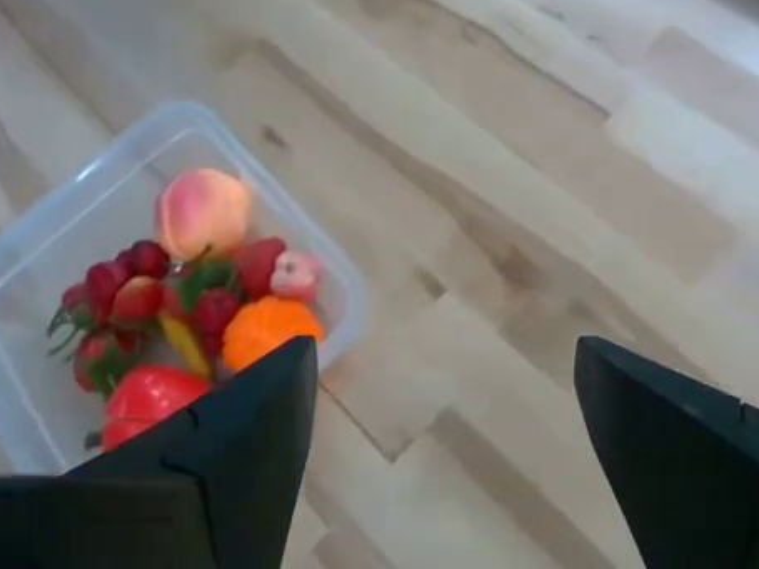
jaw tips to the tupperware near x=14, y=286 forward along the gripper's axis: 17.2cm
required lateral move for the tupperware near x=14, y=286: Left
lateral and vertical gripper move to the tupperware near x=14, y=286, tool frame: 22.4cm to the left / 5.6cm down
